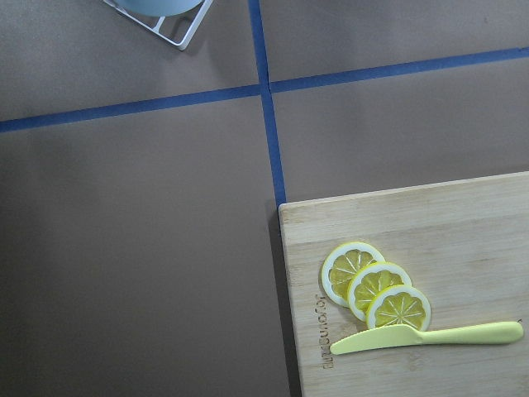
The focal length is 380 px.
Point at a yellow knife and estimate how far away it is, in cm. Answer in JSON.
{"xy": [506, 331], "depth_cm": 34.6}
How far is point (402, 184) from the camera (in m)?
0.359
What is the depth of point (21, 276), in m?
0.363
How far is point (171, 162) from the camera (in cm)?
35.8
